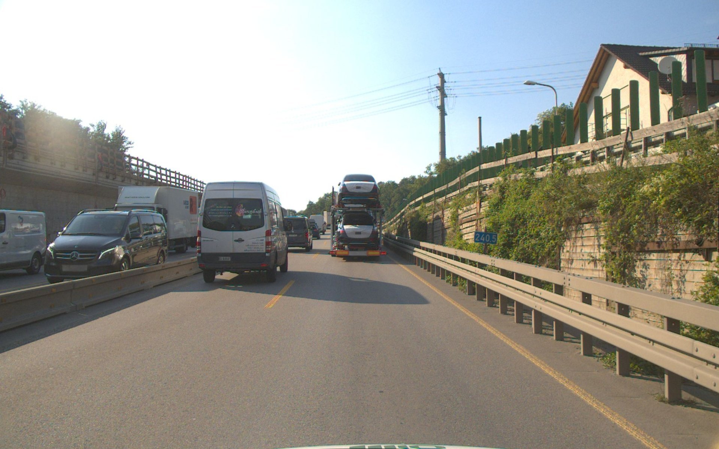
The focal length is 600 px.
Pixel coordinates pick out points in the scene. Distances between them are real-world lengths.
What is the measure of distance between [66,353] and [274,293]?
262 inches

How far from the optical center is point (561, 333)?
8.35 metres

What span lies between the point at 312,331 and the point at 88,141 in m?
30.7

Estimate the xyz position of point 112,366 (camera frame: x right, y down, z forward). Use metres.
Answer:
(-2.74, 1.50, 6.54)

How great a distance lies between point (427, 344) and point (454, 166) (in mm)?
18543

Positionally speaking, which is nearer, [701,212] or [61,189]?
[701,212]

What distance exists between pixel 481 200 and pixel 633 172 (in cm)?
894

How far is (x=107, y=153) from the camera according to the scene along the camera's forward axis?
124 ft

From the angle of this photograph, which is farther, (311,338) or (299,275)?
(299,275)

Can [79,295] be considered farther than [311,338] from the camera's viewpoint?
Yes

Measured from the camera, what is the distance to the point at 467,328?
9180mm

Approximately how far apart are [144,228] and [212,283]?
121 inches

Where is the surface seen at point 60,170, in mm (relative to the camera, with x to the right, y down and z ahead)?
(-16032, -2523, 31819)

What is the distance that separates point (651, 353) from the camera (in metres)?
5.36

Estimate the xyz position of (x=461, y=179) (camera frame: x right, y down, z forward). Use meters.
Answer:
(3.51, -1.44, 22.14)

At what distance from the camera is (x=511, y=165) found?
16.1 metres

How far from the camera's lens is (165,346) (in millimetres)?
7576

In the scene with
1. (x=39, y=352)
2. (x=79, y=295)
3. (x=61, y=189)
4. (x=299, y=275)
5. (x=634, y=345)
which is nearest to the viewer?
(x=634, y=345)

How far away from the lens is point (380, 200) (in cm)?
3052

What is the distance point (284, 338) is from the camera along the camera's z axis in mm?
8189

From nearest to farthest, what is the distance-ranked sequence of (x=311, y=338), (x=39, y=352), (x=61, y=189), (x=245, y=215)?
(x=39, y=352), (x=311, y=338), (x=245, y=215), (x=61, y=189)

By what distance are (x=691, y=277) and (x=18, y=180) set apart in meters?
29.4

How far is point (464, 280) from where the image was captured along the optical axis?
14.7m
